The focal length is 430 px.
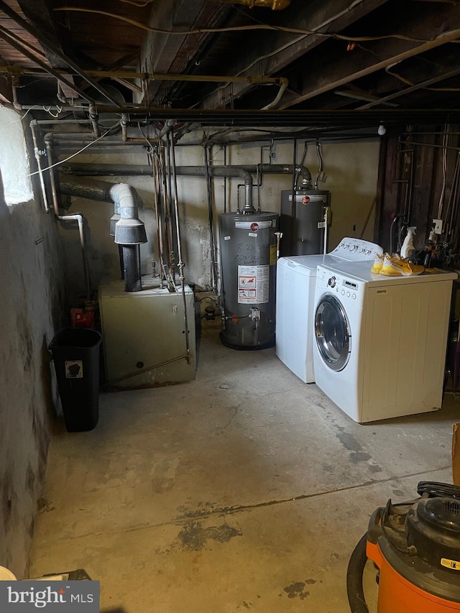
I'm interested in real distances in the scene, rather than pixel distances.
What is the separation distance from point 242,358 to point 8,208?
2.44 metres

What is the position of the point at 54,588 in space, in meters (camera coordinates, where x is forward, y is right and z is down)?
(0.95, -0.39, 0.63)

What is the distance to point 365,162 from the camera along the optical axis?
452cm

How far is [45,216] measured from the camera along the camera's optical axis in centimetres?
346

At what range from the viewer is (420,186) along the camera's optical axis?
3.96 metres

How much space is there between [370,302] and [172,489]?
63.2 inches

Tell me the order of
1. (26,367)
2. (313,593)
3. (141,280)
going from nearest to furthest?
(313,593) < (26,367) < (141,280)

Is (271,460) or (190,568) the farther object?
(271,460)

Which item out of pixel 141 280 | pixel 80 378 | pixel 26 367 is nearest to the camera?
pixel 26 367

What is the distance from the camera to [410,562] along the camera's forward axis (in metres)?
1.29

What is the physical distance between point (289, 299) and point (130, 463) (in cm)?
181

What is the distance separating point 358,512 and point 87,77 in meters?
2.37

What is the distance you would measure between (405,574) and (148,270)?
3603 millimetres

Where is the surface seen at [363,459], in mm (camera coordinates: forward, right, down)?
(2543, 789, 906)

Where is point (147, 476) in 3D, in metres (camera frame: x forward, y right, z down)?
(2.43, -0.47, 0.96)

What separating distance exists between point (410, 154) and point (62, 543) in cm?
408

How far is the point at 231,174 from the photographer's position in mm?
4262

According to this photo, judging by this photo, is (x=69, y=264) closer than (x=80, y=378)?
No

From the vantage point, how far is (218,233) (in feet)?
14.1

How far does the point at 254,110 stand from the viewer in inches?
103

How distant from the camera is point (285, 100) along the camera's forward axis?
9.48 feet

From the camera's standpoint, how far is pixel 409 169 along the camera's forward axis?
4.07m

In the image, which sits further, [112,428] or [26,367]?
[112,428]
